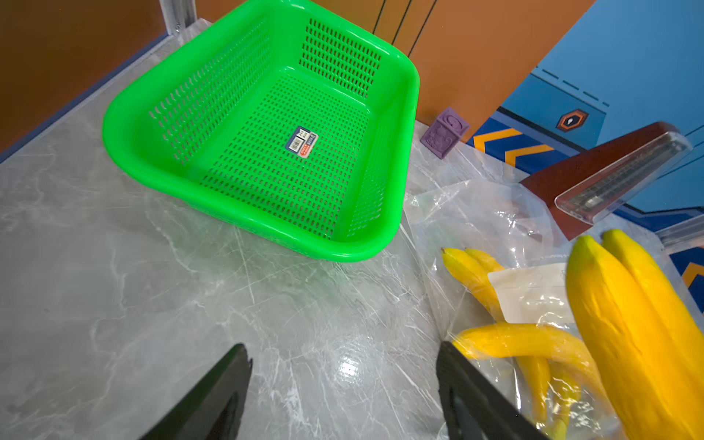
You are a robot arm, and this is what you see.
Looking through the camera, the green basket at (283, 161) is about 0.350 m away.
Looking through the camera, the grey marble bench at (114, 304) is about 0.219 m away.
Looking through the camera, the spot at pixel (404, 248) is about 0.345 m away.
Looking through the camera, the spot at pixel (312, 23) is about 0.392 m away.
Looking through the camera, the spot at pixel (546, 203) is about 0.413 m away.
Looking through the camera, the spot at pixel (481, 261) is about 0.316 m away.
